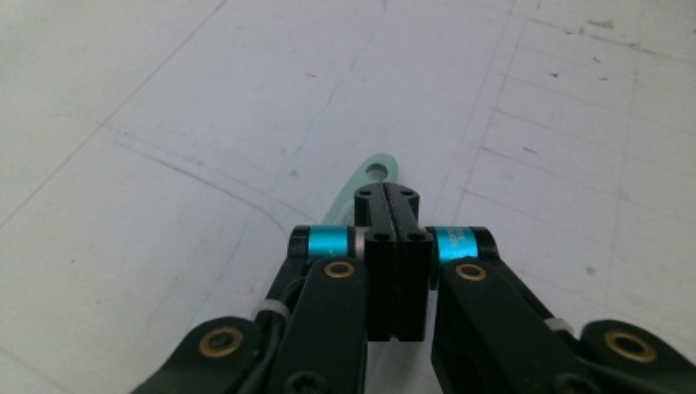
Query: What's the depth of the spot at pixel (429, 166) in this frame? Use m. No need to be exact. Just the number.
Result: 0.12
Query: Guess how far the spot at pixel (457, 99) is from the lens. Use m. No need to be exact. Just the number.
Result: 0.14
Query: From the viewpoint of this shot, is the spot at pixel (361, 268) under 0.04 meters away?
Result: nope
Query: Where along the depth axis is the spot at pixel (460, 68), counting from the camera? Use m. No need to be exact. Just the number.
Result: 0.15
